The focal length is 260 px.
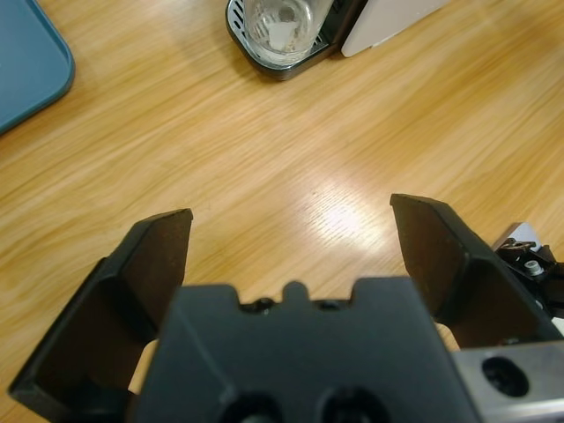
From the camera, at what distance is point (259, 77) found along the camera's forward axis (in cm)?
25.9

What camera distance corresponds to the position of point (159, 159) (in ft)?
0.77

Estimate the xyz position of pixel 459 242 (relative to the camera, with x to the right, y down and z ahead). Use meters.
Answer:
(0.050, 0.004, 0.076)

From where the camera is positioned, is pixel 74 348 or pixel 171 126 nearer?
pixel 74 348

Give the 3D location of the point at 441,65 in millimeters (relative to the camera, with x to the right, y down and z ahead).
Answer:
(182, -194, 309)

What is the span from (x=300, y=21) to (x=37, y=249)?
0.27 m

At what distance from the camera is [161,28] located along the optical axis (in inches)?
9.48

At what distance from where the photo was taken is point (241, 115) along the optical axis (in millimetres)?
253

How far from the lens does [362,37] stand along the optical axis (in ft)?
0.82

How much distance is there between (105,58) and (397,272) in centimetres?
34.6

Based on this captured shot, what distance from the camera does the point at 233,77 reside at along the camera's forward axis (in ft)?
0.83

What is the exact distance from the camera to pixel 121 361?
76 millimetres

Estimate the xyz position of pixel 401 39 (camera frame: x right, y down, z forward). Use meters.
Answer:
(0.130, -0.218, 0.298)

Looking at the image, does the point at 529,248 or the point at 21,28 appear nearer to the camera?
the point at 21,28

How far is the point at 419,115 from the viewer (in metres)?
0.30

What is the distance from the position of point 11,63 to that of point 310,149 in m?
0.27

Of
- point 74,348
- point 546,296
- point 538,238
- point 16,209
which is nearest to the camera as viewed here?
point 74,348

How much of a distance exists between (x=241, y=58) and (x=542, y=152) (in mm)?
396

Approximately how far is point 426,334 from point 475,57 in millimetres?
417

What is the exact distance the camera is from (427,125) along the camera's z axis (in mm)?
299

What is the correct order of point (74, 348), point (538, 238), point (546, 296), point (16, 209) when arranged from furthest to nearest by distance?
point (538, 238) > point (546, 296) > point (16, 209) > point (74, 348)

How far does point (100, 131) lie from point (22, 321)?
167mm

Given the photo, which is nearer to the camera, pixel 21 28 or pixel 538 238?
pixel 21 28
